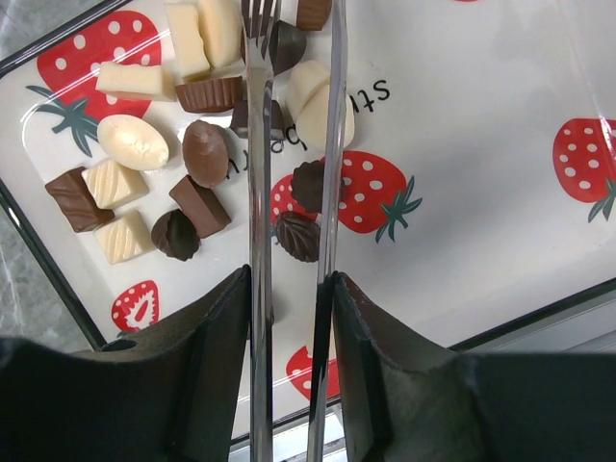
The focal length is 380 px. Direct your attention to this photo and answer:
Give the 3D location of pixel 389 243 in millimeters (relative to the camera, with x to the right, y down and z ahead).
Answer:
(51, 6, 232)

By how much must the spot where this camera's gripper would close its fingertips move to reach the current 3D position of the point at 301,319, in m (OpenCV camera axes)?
(0.003, 0.037, 0.093)

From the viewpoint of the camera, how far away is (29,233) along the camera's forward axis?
8.82 inches

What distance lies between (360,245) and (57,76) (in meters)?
0.201

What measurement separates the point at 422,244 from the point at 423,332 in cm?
5.8

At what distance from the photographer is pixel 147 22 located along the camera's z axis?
204mm

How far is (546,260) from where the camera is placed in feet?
0.754

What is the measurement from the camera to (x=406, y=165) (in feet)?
0.729

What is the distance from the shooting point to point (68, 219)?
0.219 meters

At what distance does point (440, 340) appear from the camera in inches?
9.41

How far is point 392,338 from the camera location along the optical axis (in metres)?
0.082

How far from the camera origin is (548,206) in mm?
224

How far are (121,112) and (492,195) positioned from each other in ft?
0.737

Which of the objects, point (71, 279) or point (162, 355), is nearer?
point (162, 355)

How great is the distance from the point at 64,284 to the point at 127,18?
0.523 feet

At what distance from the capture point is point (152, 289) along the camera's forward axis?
0.795ft

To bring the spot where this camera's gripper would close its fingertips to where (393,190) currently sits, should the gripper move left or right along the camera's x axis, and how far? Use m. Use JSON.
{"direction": "right", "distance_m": 0.058}

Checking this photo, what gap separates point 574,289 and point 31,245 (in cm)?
32.8

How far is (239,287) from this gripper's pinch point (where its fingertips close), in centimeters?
3.2

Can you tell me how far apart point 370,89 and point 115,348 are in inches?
7.51

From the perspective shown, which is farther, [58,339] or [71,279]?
[58,339]

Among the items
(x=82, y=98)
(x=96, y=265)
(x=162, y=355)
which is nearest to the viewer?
(x=162, y=355)

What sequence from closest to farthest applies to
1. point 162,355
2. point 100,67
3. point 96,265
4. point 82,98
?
point 162,355, point 100,67, point 82,98, point 96,265

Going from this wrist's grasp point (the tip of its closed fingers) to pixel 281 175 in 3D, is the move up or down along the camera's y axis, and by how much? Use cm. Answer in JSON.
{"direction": "up", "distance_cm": 5.2}

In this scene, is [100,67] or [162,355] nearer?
[162,355]

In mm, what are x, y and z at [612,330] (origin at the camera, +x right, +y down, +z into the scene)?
(199, 63, 243)

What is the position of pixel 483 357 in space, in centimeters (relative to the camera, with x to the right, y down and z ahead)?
(1.6, 1.1, 3.4)
